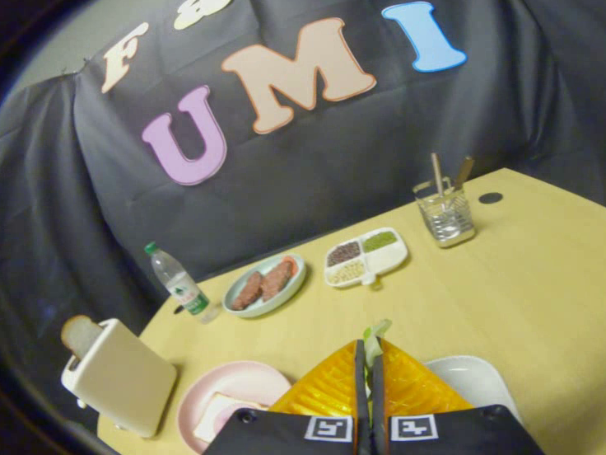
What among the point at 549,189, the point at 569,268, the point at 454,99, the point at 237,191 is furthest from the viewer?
the point at 237,191

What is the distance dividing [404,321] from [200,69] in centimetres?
94.2

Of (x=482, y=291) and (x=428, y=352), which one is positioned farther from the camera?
(x=482, y=291)

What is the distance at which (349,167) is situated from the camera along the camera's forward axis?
748mm

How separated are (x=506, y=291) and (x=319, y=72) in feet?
2.453

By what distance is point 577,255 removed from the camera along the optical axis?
21.7 centimetres

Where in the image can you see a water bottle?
[178,283]

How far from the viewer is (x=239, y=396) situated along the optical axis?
29.4 centimetres

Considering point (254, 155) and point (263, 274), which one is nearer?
point (263, 274)

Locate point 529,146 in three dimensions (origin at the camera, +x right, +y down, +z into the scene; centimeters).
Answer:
(65.7, -30.1, 56.5)

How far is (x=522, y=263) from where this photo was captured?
280mm

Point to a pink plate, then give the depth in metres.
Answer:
(202, 407), 0.286 metres

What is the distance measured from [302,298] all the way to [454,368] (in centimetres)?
33.1

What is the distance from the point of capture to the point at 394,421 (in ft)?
0.194

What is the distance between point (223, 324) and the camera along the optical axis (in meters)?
0.533

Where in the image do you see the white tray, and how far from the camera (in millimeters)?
(477, 382), 166 millimeters

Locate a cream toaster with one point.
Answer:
(120, 377)

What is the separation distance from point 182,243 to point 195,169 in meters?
0.308

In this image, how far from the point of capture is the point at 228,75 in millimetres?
680

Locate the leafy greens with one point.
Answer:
[376,335]

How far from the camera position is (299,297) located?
0.504 m

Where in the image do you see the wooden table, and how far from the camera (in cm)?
(580, 300), 16.4 cm

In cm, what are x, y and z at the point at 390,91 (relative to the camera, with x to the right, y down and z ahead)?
(21.8, -44.4, 64.0)
